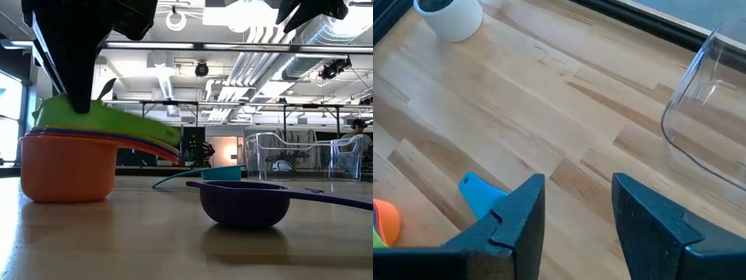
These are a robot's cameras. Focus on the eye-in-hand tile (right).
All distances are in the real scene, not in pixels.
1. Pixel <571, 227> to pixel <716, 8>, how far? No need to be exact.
151 centimeters
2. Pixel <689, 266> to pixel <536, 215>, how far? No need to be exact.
4 centimeters
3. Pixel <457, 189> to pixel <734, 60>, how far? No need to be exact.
44 centimeters
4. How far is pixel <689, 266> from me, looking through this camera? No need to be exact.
6 centimeters
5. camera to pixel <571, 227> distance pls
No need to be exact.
39 centimeters
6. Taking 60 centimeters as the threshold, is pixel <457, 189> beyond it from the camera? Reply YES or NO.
NO
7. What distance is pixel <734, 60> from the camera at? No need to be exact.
41 centimeters
